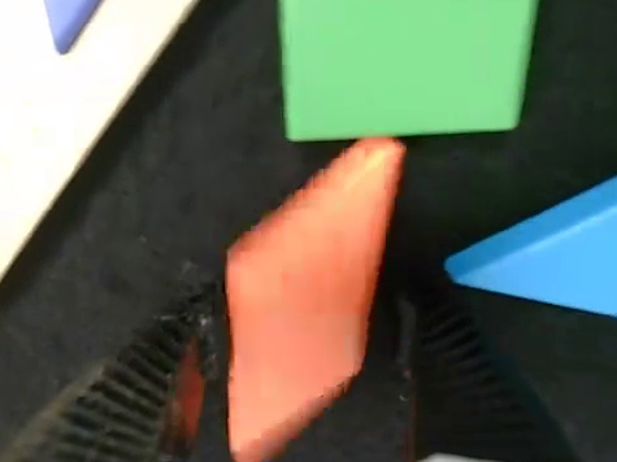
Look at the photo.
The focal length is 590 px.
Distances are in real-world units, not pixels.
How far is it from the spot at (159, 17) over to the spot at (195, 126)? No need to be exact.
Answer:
~2 centimeters
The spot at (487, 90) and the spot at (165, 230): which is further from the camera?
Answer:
the spot at (165, 230)
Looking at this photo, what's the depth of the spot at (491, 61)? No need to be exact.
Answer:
~8 centimeters
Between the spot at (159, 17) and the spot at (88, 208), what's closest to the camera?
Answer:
the spot at (159, 17)
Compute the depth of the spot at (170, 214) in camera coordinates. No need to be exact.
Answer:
~10 centimeters
